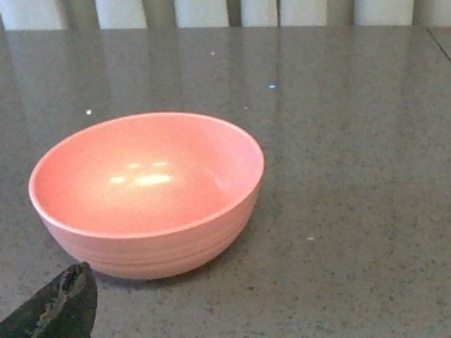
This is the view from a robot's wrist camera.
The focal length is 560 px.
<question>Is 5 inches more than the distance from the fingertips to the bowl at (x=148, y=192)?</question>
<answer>No.</answer>
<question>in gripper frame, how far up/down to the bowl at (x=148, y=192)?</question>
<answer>Down by 6.1 inches.</answer>
